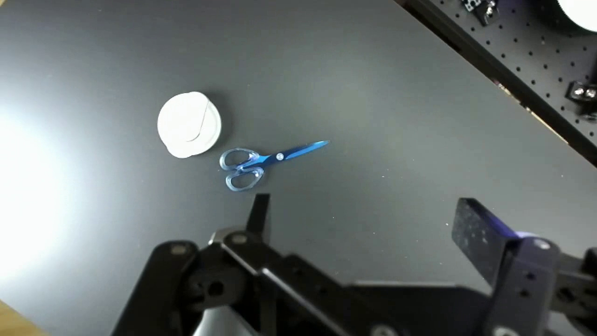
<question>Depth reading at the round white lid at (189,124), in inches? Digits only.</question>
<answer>19</answer>
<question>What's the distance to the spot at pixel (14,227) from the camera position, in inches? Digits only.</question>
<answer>19</answer>
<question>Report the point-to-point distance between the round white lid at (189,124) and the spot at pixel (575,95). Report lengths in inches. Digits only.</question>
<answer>23</answer>
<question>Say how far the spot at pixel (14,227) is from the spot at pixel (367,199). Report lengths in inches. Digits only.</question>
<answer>20</answer>
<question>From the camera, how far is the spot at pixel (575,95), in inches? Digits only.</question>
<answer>20</answer>
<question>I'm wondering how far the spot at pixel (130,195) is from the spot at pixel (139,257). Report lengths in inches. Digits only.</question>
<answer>4</answer>
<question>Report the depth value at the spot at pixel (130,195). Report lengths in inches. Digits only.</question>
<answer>19</answer>
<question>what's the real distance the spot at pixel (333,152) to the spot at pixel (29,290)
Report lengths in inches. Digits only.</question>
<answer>19</answer>
